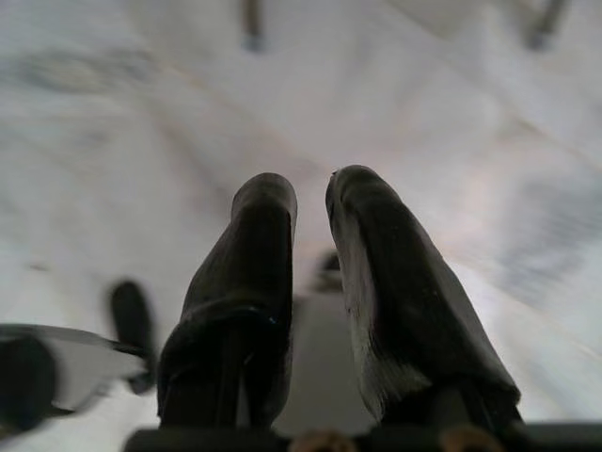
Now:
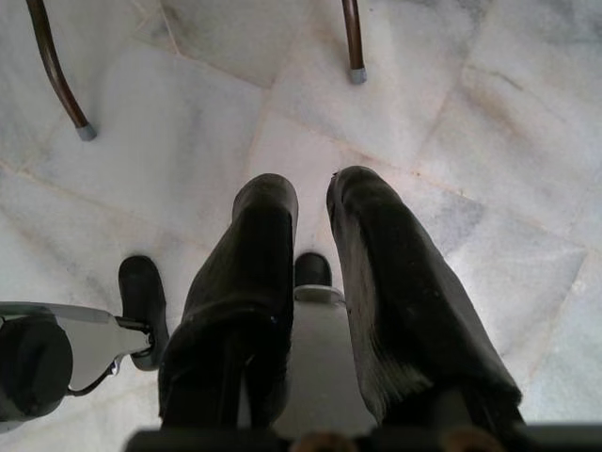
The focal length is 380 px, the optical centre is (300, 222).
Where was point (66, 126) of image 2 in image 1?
[232, 35]
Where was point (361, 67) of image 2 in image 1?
[550, 30]
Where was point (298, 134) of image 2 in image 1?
[465, 86]
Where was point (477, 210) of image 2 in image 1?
out of view
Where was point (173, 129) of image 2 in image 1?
[339, 58]
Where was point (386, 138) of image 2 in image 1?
[553, 108]
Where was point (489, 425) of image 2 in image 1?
on the gripper
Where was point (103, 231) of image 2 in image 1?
[248, 144]
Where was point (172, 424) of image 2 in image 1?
on the gripper
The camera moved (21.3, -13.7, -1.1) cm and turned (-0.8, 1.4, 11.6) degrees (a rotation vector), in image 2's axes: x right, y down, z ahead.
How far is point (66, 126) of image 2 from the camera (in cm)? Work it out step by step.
In image 1: (232, 35)
Lens distortion: small
Without the rotation = (232, 35) rotated by (0.8, -1.4, -11.6) degrees = (185, 46)
Disparity in x = 185 - 66 = 119 px
Pixels from centre = 185 - 300 = -115 px
Depth = (focal length * move right - pixels from centre * move ahead) / disparity = (380 * 21.3 - (-115) * (-1.1)) / 119 = (8094 - 126.5) / 119 = 7967.5 / 119 = 67.0 cm
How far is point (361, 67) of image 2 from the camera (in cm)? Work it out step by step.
In image 1: (550, 30)
Lens distortion: small
Without the rotation = (550, 30) rotated by (0.8, -1.4, -11.6) degrees = (495, -19)
Disparity in x = 495 - 361 = 134 px
Pixels from centre = 495 - 300 = 195 px
Depth = (focal length * move right - pixels from centre * move ahead) / disparity = (380 * 21.3 - 195 * (-1.1)) / 134 = (8094 - (-214.5)) / 134 = 8308.5 / 134 = 62.0 cm
